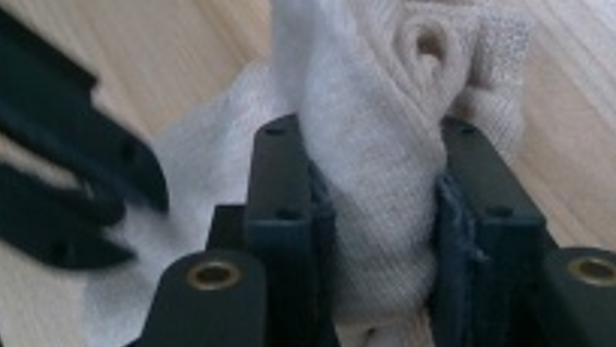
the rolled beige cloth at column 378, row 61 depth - 8.1 cm.
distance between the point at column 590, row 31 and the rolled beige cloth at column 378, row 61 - 5.8 cm.
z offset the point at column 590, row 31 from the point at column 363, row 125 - 3.8 cm.
